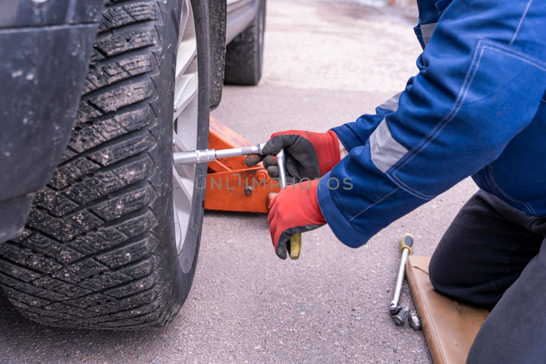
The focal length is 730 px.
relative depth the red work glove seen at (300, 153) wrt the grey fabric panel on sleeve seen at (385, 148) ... 0.27 metres
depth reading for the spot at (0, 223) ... 0.90 metres
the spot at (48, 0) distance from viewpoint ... 0.85 metres
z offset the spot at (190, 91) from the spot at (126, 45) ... 0.36 metres
